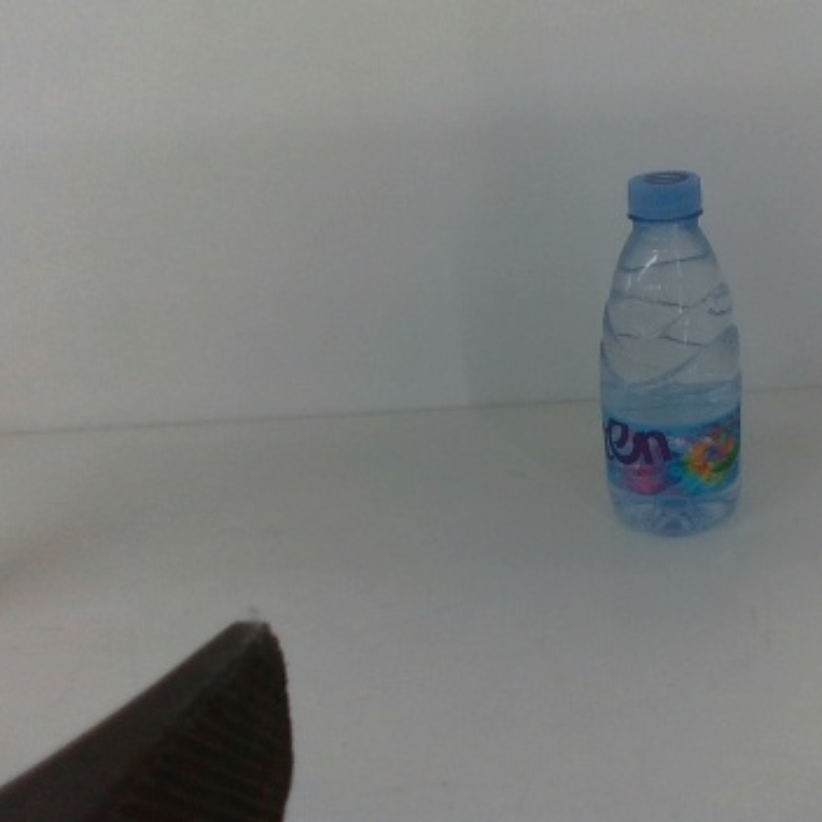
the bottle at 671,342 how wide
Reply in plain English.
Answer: Edge to edge, the bottle at 671,342 spans 62 mm.
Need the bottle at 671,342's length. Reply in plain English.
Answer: The maximum extent of the bottle at 671,342 is roughly 165 mm.
